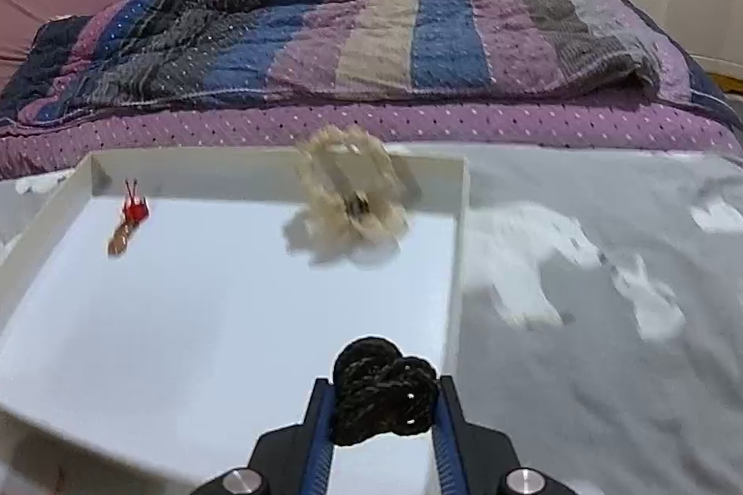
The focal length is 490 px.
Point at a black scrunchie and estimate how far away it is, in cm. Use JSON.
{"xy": [385, 391], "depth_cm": 11.4}
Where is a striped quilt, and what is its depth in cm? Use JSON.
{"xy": [403, 17], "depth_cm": 120.1}
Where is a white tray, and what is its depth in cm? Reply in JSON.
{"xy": [162, 356], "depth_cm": 27.1}
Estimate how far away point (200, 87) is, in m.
1.04
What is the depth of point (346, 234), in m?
0.32
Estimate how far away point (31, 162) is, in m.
1.04
